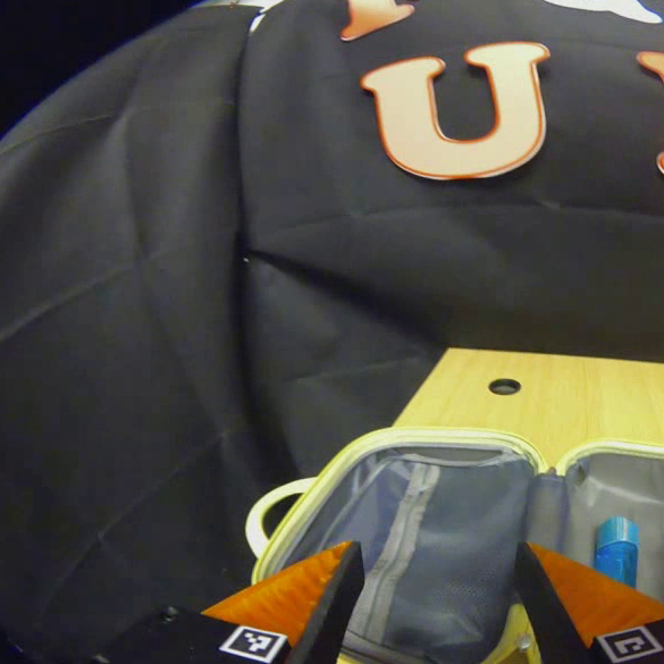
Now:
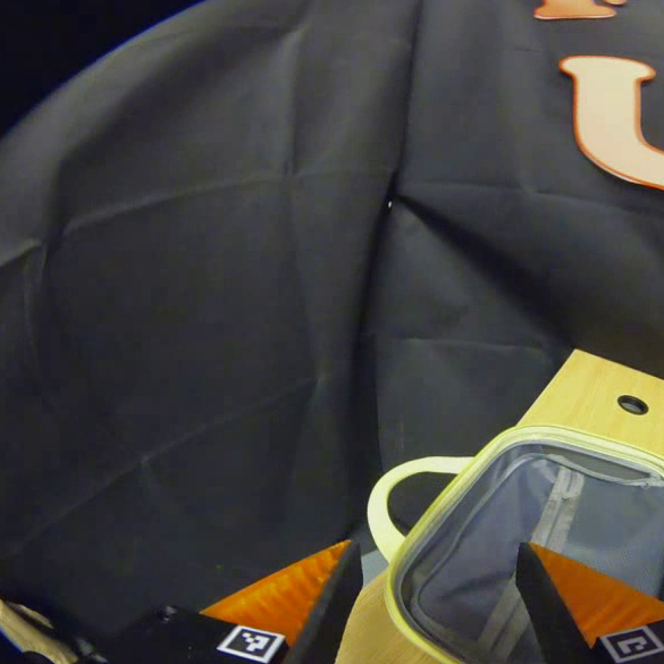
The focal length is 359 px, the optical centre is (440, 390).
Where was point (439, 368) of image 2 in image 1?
[331, 397]
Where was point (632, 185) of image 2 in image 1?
[444, 182]
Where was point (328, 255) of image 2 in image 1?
[195, 324]
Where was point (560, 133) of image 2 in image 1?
[371, 151]
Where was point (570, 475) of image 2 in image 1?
[425, 469]
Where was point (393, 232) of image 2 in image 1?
[254, 286]
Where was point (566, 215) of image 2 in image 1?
[393, 229]
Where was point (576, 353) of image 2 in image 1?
[449, 352]
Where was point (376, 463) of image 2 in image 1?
hidden
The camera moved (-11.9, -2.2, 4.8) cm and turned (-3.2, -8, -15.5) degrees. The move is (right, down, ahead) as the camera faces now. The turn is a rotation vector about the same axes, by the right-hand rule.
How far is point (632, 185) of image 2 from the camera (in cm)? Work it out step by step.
Same point in image 1: (444, 182)
Lens distortion: too large to triangulate
Depth by eye ≈ 40.2 cm
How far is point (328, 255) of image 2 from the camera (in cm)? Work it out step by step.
Same point in image 1: (195, 324)
Lens distortion: too large to triangulate
Depth by eye ≈ 47.8 cm
